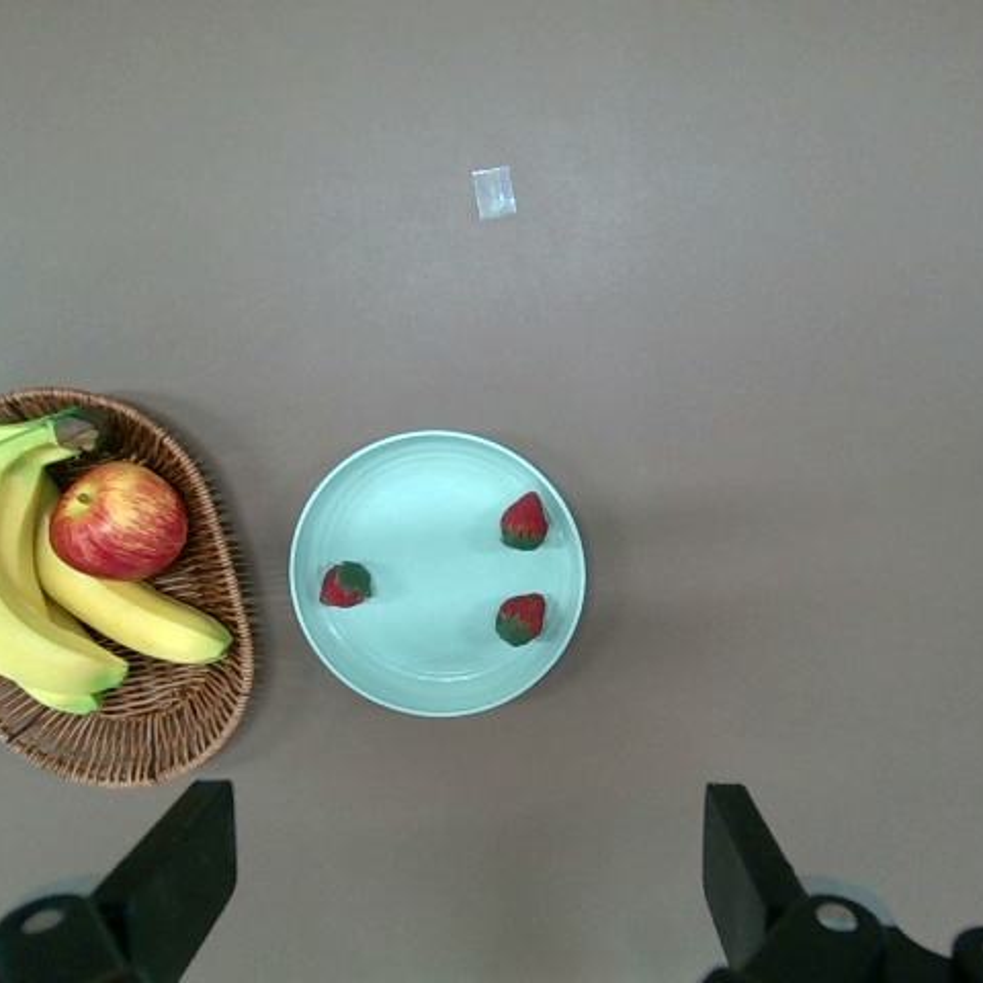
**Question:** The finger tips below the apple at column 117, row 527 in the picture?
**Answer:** Yes.

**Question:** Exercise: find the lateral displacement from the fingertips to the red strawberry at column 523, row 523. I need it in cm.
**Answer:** 1 centimetre right, roughly.

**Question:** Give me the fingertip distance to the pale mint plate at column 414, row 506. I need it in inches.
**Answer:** approx 15 inches

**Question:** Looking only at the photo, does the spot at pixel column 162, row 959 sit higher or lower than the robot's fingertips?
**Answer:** In the photo, the spot at pixel column 162, row 959 appears lower than the robot's fingertips.

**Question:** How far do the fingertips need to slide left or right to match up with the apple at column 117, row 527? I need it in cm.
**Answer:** Roughly 23 centimetres left for the apple at column 117, row 527.

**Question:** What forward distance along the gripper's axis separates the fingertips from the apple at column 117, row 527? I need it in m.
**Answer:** That'd be 0.31 metres.

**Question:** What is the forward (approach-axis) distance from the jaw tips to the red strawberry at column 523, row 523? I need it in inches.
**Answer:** Something like 14 inches.

